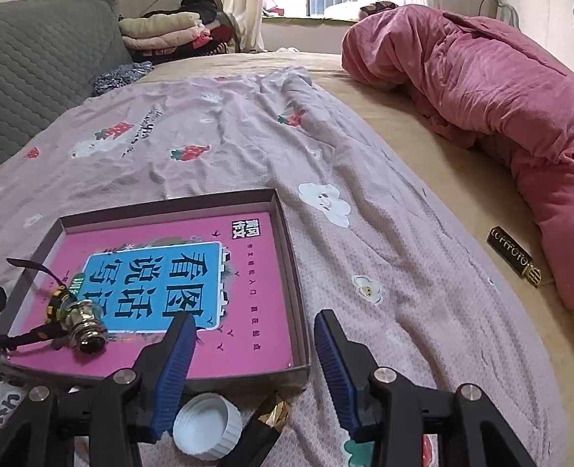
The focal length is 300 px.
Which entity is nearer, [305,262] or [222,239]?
[305,262]

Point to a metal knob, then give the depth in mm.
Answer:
(86, 329), 197 mm

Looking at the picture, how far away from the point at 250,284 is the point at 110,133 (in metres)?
0.580

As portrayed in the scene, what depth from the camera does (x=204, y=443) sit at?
0.548 ft

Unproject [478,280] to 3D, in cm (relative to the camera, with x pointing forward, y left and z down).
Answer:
(28.5, -21.6, 5.1)

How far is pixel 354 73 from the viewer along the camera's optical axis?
0.926 metres

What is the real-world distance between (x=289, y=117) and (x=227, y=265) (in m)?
0.445

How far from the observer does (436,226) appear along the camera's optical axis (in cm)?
36.0

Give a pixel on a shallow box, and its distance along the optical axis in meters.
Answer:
(299, 289), 0.234 meters

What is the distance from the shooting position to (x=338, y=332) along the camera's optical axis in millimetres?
98

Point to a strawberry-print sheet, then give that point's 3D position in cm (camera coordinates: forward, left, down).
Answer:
(240, 142), at (53.4, 8.3, -16.8)

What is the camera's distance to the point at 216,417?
0.184 m

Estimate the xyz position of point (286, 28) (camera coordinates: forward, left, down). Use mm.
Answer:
(2342, -38, -1908)

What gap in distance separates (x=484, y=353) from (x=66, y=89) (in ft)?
4.739

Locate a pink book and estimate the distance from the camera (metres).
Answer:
[250, 319], 0.248 metres

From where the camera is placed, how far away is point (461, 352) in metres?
0.223

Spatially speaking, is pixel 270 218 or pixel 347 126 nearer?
pixel 270 218

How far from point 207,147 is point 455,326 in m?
0.468

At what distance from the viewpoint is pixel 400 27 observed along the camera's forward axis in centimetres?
60.7

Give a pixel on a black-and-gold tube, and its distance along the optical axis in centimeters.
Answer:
[255, 442], 16.3 centimeters

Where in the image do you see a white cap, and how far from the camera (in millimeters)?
[208, 429], 177 millimeters

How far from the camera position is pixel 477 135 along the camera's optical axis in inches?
21.06

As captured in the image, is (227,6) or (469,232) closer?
(469,232)
